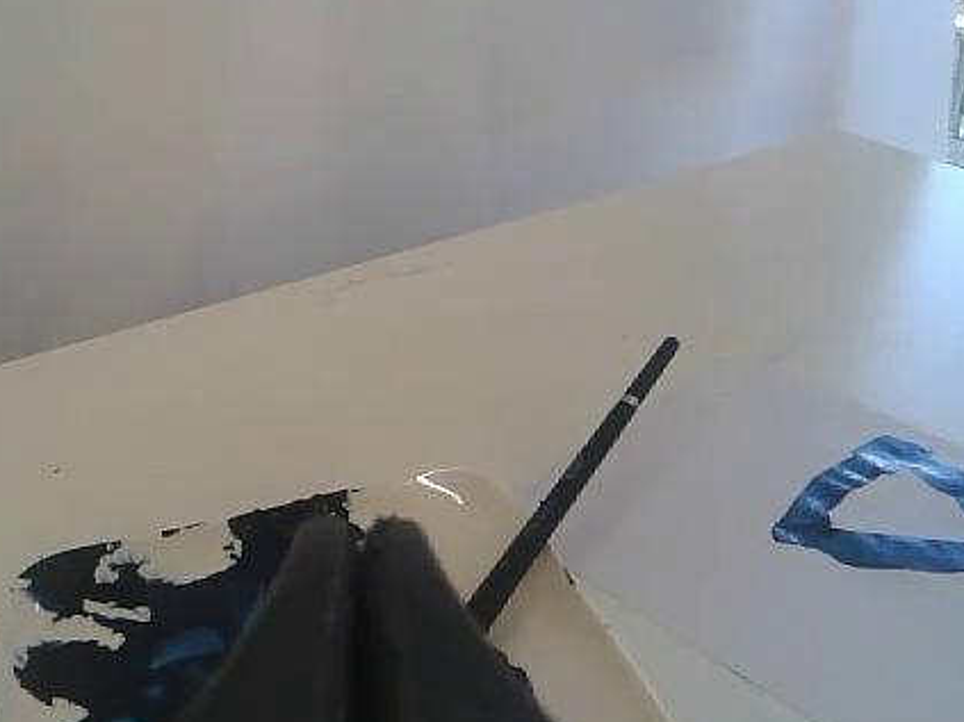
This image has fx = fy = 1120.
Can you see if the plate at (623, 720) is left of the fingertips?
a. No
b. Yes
a
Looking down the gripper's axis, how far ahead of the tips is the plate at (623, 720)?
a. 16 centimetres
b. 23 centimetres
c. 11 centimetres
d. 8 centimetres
b
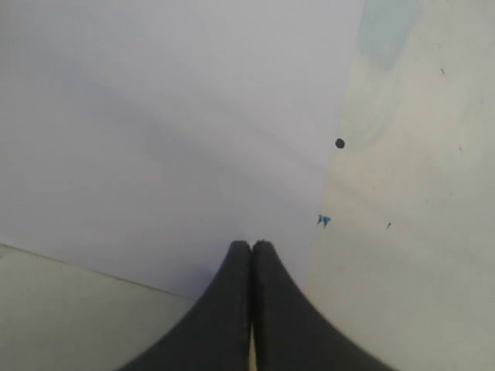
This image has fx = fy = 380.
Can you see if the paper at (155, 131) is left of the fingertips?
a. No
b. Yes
b
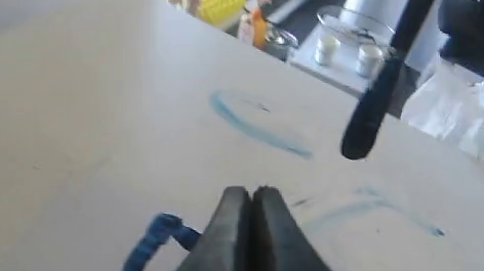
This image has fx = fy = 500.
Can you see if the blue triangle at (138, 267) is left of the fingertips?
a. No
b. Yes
b
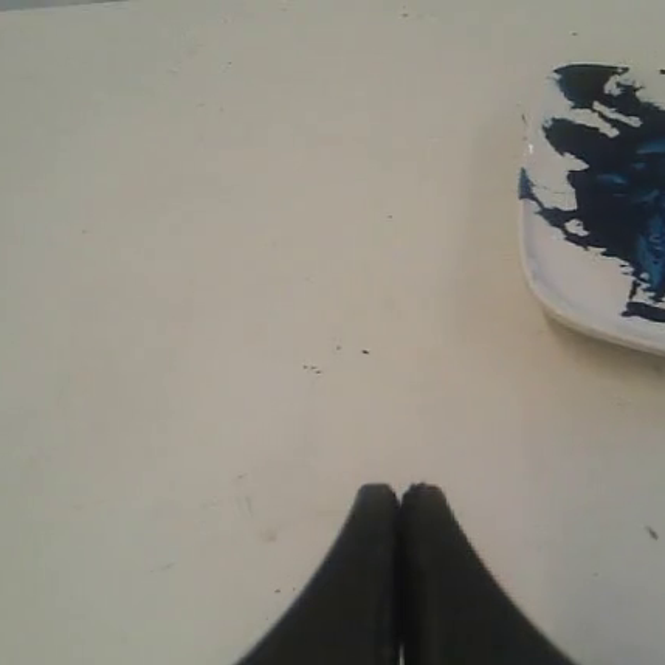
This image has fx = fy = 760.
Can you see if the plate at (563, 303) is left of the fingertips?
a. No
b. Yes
a
